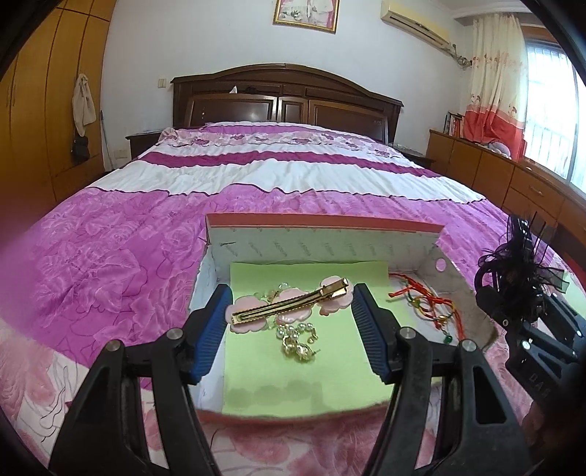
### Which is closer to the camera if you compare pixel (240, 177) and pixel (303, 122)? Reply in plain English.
Pixel (240, 177), I think.

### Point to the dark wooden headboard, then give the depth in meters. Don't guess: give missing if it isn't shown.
(286, 95), 1.61 meters

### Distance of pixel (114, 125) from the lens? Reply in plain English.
Around 1.49 meters.

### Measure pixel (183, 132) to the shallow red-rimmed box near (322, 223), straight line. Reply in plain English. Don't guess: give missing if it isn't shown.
I get 1.29 meters.

